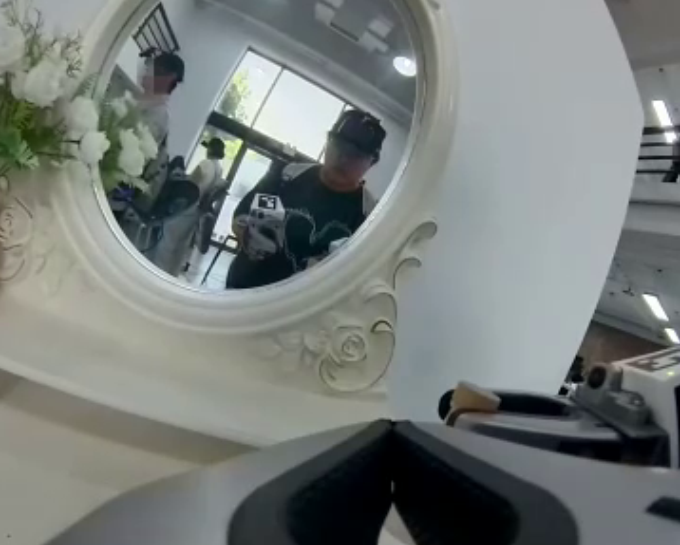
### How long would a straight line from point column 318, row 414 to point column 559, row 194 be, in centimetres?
About 68.9 centimetres

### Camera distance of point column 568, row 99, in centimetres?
About 50.2 centimetres

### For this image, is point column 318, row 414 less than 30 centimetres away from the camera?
Nope

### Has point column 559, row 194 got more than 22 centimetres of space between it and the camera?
Yep

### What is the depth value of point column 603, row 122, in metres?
About 0.563 metres

